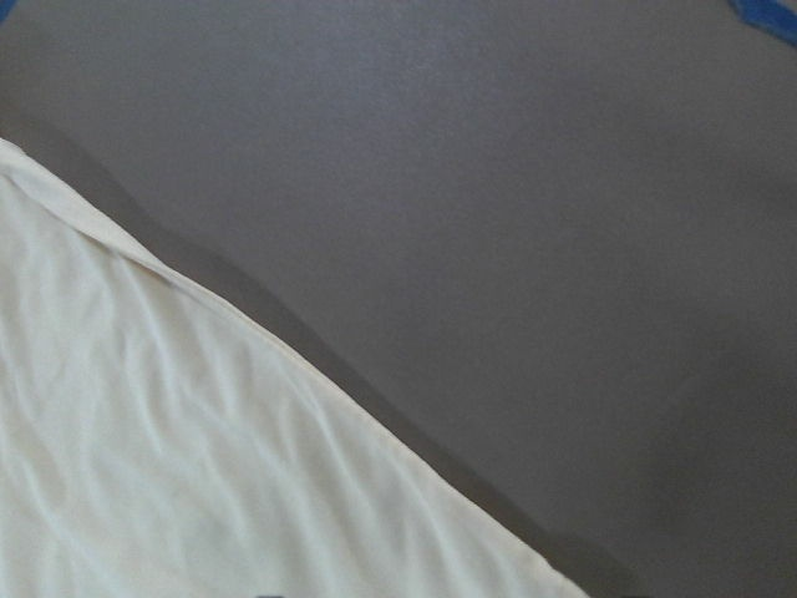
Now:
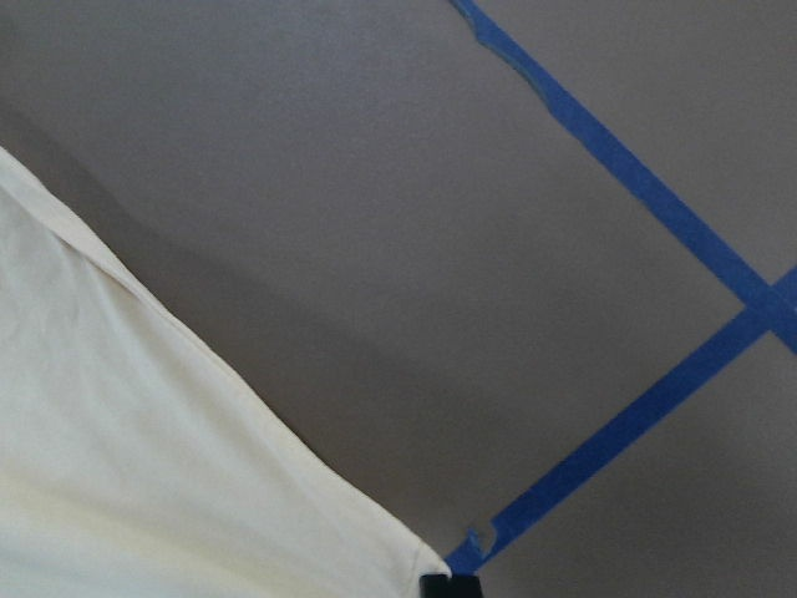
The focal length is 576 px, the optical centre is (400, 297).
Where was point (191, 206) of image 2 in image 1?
[360, 264]
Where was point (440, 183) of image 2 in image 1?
[705, 213]
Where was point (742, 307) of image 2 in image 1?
out of view
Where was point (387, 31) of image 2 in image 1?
[605, 21]
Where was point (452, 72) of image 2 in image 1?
[705, 65]
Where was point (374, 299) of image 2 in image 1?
[624, 373]
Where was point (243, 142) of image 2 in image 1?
[421, 180]
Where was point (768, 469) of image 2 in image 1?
out of view
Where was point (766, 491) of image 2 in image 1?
out of view
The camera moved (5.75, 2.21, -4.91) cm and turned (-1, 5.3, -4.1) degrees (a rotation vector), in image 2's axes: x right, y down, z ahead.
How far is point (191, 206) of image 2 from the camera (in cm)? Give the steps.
In image 1: (360, 264)
Lens distortion: small
With the camera's turn undone = (360, 264) rotated by (1, -5.3, 4.1) degrees = (309, 249)
Parallax in x = 309 − 191 = 118 px
Pixels from centre = 309 − 400 = -91 px
Depth = (focal length × move right − pixels from centre × move ahead) / parallax = (576 × 5.75 − (-91) × (-4.91)) / 118 = (3312 − 446.81) / 118 = 2865.19 / 118 = 24.3 cm
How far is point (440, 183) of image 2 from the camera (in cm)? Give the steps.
In image 1: (705, 213)
Lens distortion: small
With the camera's turn undone = (705, 213) rotated by (1, -5.3, 4.1) degrees = (646, 226)
Parallax in x = 646 − 440 = 206 px
Pixels from centre = 646 − 400 = 246 px
Depth = (focal length × move right − pixels from centre × move ahead) / parallax = (576 × 5.75 − 246 × (-4.91)) / 206 = (3312 − (-1207.86)) / 206 = 4519.86 / 206 = 21.9 cm
